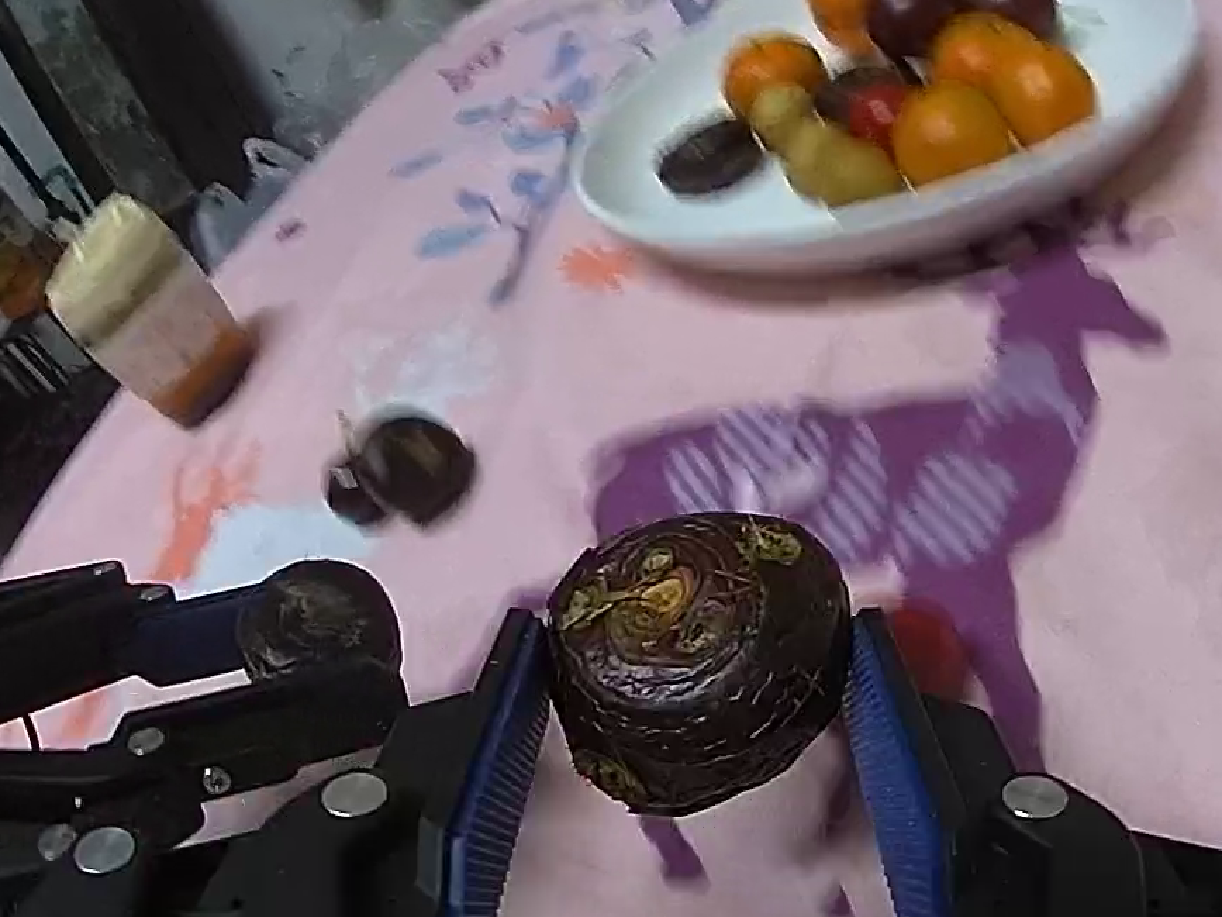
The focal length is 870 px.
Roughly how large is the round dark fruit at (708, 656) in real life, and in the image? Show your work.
True span ≈ 4.3 cm
Edges: (555, 708), (852, 609)
Span in the image = √((852 − 555)² + (708 − 609)²) = 313 px
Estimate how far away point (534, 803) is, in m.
0.188
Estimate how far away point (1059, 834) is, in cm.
6.9
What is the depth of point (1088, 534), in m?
0.174
